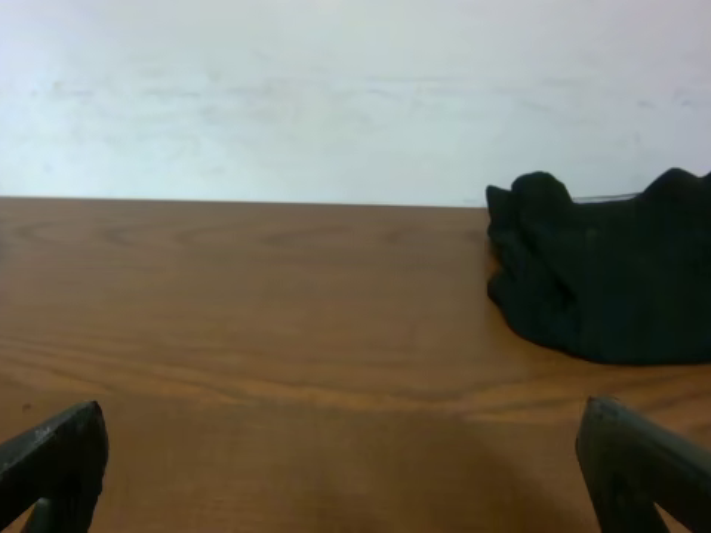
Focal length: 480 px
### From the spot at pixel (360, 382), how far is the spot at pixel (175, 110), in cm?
Around 42.9 centimeters.

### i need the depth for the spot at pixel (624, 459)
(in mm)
I'd estimate 81 millimeters.

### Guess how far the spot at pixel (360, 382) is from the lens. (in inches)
The spot at pixel (360, 382) sits about 13.6 inches away.

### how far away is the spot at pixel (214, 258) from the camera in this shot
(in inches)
19.7 inches, roughly.

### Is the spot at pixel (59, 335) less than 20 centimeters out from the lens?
No.

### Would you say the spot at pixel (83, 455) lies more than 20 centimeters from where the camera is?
No.

